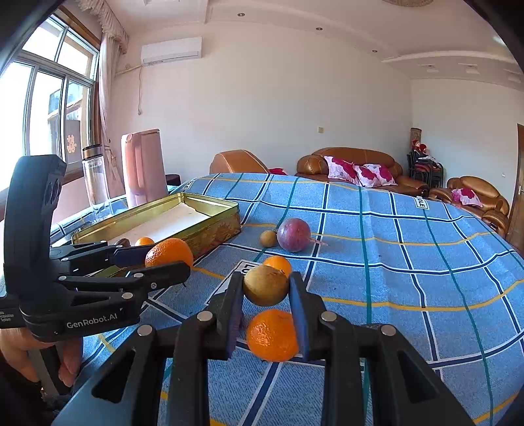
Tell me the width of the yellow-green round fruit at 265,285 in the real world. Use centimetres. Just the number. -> 2.6
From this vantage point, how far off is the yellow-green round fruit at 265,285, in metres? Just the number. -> 0.105
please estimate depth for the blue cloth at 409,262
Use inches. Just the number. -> 9.7
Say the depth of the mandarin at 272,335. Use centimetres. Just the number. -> 13.0
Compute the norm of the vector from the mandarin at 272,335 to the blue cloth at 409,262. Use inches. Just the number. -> 9.7
